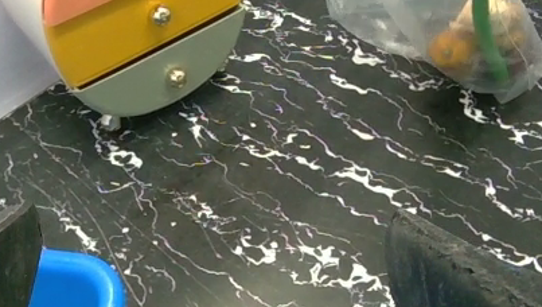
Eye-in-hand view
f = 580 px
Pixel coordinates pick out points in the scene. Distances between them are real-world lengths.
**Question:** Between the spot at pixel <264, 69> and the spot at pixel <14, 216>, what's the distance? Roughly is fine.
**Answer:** Straight line: 61 centimeters.

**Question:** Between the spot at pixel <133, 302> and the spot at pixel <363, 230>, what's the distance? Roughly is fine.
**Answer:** Straight line: 22 centimeters.

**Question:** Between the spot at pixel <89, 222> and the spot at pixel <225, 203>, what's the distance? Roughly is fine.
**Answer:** Straight line: 14 centimeters.

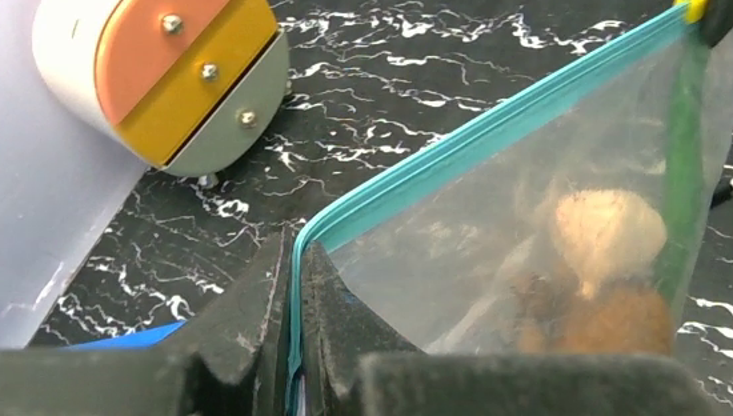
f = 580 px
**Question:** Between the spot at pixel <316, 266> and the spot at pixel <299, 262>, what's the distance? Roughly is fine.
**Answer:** Straight line: 1 centimeter.

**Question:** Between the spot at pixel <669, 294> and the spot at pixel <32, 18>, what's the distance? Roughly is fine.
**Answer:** Straight line: 68 centimeters.

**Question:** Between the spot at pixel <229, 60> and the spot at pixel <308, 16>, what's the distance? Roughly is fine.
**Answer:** Straight line: 24 centimeters.

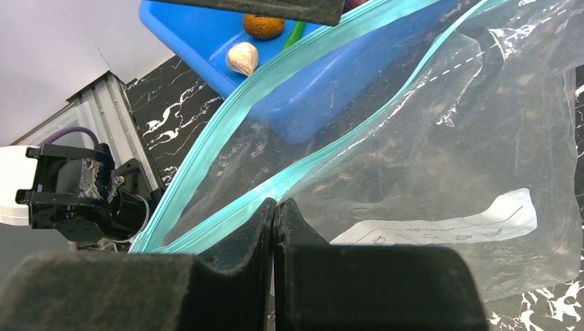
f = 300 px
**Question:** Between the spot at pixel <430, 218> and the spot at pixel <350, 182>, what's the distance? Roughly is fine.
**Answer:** Straight line: 9 centimeters.

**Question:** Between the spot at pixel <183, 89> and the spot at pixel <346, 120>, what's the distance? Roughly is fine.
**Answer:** Straight line: 30 centimeters.

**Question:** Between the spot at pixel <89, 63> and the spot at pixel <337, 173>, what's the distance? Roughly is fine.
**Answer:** Straight line: 49 centimeters.

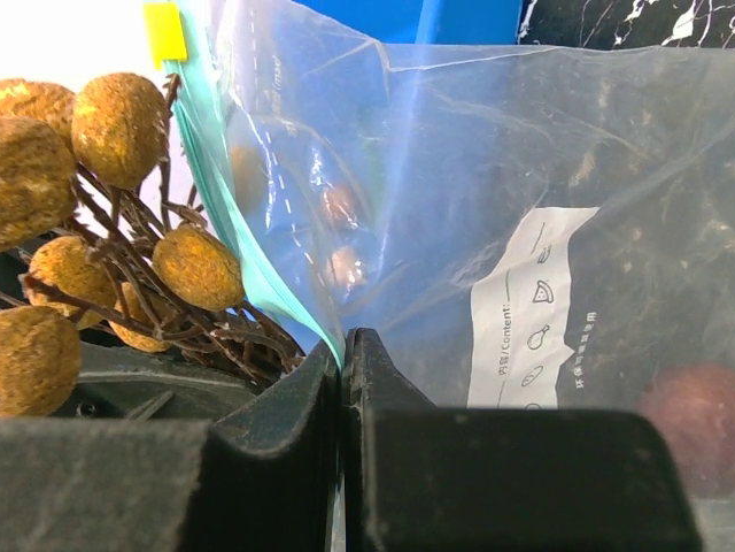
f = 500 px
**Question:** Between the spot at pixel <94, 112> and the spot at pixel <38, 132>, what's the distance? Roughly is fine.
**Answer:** Straight line: 1 centimeter.

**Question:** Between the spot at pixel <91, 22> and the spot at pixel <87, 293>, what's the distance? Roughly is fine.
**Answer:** Straight line: 55 centimeters.

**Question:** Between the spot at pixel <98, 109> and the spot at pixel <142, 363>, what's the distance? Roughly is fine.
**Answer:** Straight line: 9 centimeters.

